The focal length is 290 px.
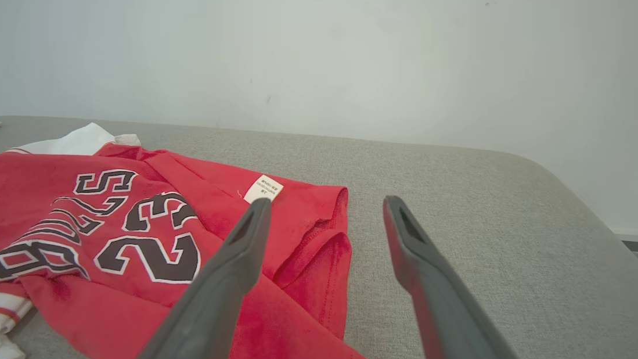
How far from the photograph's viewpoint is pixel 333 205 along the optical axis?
272mm

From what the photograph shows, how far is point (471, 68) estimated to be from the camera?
20.50 inches

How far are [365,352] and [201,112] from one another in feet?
1.933

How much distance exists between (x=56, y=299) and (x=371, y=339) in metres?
0.220

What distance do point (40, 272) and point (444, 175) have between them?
41.0 cm

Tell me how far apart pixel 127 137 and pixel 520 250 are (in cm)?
47.6

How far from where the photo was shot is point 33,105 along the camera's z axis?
2.192 feet

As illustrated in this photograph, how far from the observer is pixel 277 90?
58.9 centimetres

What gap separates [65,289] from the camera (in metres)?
0.198

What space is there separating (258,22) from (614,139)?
2.478 ft

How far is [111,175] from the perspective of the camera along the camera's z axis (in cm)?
30.3

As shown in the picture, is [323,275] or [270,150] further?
[270,150]

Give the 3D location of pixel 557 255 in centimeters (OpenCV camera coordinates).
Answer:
(23.8, 7.6, 25.8)

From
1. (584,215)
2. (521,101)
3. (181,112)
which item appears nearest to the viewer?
(584,215)

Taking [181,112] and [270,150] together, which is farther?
[181,112]

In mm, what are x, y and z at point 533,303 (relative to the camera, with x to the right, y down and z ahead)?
(179, 103, 214)

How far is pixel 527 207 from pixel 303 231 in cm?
28.0

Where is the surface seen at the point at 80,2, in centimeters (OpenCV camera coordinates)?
(-43.9, -32.6, 54.5)

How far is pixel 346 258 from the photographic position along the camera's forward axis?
23.1cm

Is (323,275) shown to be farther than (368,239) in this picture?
No

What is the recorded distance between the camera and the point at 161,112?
64.3 cm

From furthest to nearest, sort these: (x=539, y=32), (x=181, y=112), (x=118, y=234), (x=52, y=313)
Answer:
(x=181, y=112) > (x=539, y=32) > (x=118, y=234) > (x=52, y=313)

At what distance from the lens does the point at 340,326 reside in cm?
19.1
